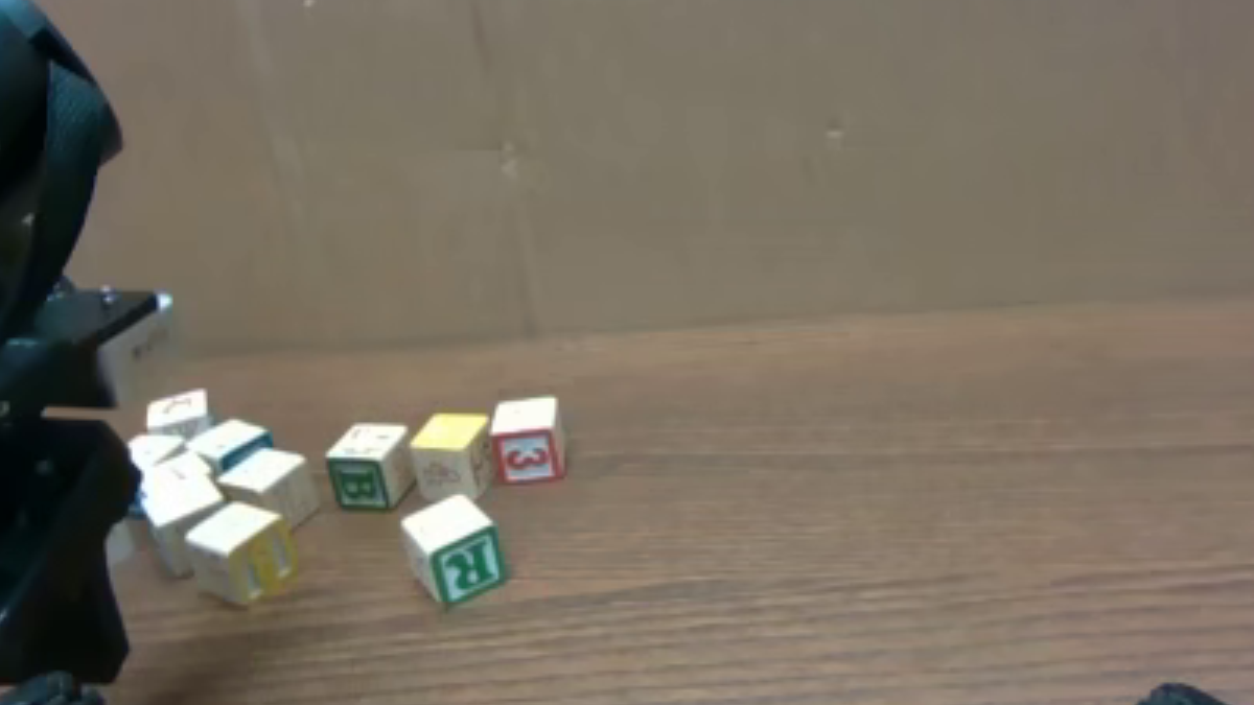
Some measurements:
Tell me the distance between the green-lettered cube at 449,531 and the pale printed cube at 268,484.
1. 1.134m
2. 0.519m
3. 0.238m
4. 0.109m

4

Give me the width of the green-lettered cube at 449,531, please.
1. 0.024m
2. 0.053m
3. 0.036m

3

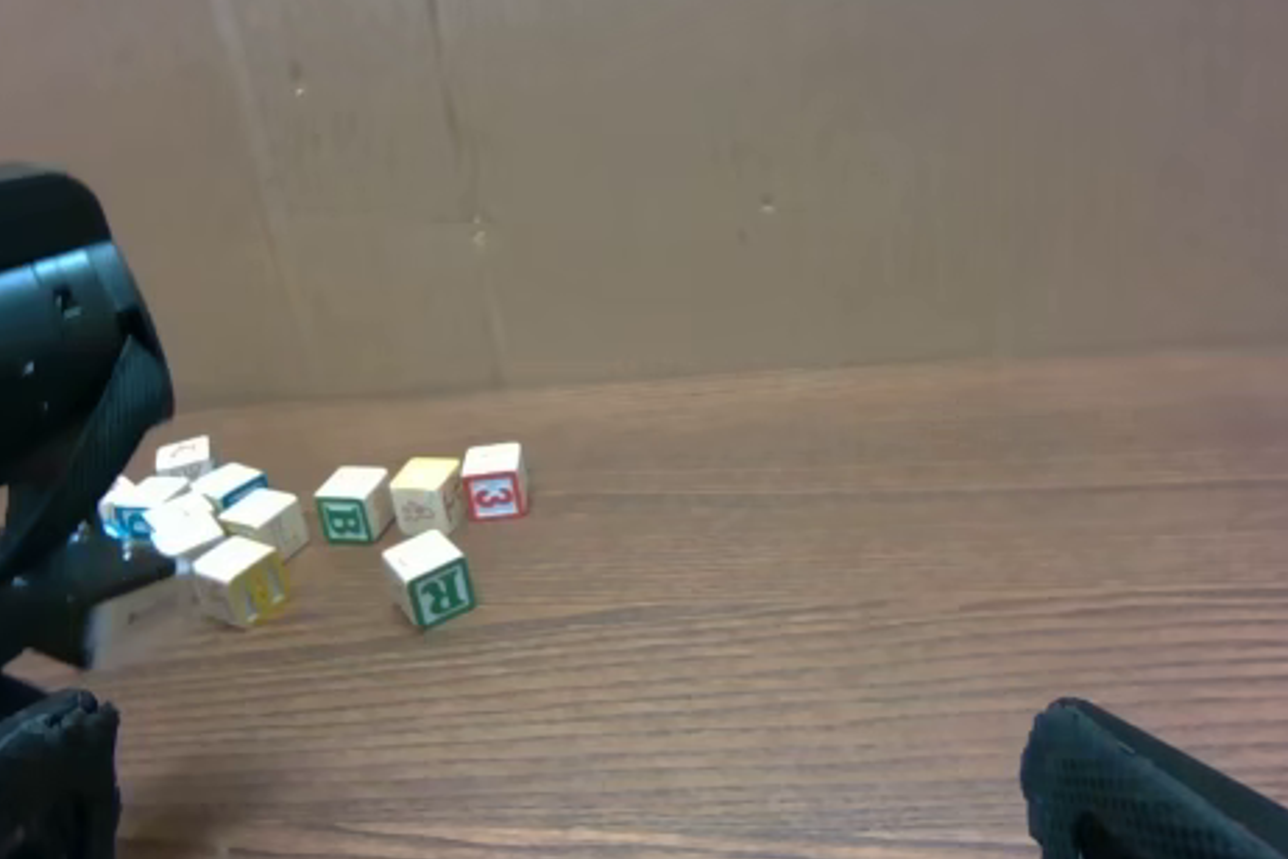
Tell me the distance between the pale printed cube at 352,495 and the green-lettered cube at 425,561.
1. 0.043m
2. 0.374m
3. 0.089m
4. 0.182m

3

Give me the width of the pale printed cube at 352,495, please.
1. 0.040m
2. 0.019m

1

